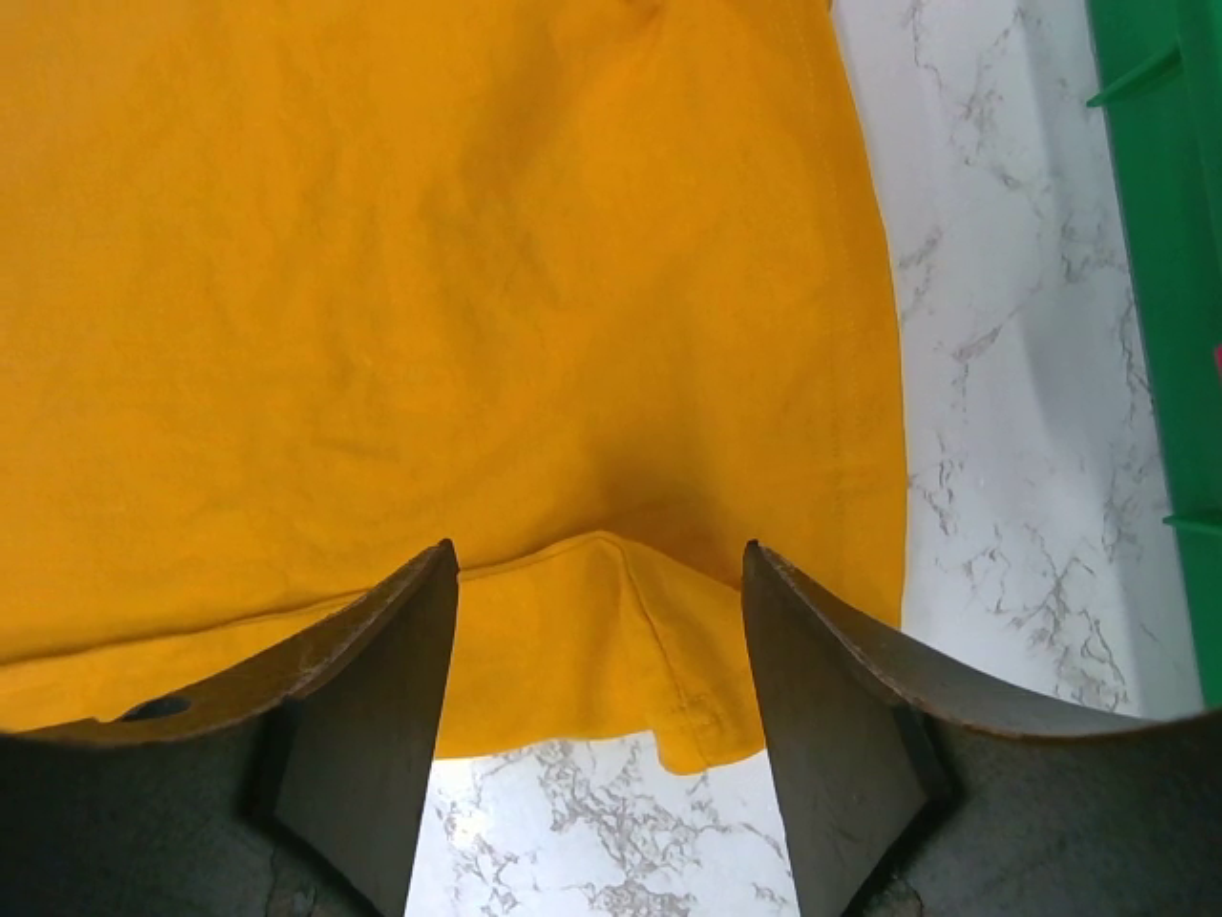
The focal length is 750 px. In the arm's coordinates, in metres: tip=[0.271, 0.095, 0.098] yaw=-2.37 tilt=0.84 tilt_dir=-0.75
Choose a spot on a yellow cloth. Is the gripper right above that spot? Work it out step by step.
Yellow cloth: pixel (510, 277)
Going straight down, the gripper lands at: (612, 530)
Error right in the picture: about -0.031 m
Error up in the picture: about 0.075 m
Picture right, in the arm's axes = (cos(yaw), sin(yaw)) = (cos(-2.37), sin(-2.37)) = (-0.717, -0.697)
Picture up, in the arm's axes = (-sin(yaw), cos(yaw)) = (0.697, -0.717)
Move = error right * picture right + error up * picture up = -0.031 * (-0.717, -0.697) + 0.075 * (0.697, -0.717) = (0.075, -0.032) m
Target = tip + move = (0.271, 0.095) + (0.075, -0.032) = (0.346, 0.063) m
Length of the move = sqrt(0.075^2 + (-0.032)^2) = 0.082 m
Lined up (within 0.02 m)? 0.082 >= 0.02, so no
